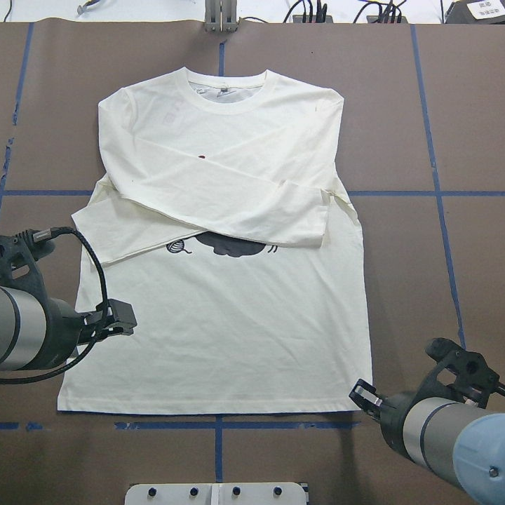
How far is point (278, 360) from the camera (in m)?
0.791
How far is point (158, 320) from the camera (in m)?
0.812
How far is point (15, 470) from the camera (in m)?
0.732
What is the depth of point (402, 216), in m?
0.887
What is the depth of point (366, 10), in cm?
117.4
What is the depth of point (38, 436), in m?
0.749
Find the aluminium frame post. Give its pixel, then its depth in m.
(220, 15), 0.989 m
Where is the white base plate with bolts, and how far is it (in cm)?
(257, 493), 71.0 cm
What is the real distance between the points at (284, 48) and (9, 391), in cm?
83.0
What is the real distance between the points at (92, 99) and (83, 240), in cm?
30.8
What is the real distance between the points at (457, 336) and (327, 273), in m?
0.235
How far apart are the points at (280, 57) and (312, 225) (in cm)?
39.1
